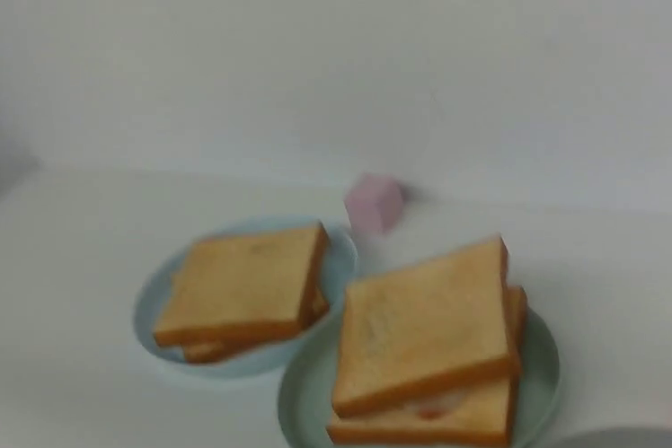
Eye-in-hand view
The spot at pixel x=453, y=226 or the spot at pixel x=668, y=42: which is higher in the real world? The spot at pixel x=668, y=42
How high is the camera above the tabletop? Approximately 15.2 inches
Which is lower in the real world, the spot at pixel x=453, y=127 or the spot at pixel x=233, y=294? The spot at pixel x=233, y=294
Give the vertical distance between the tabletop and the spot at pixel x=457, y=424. Approximately 0.8 inches
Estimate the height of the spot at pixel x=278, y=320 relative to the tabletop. Approximately 1.3 inches
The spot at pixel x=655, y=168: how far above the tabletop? Approximately 1.7 inches
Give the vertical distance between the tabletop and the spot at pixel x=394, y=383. Approximately 1.9 inches
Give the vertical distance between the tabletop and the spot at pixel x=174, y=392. Approximately 0.0 inches
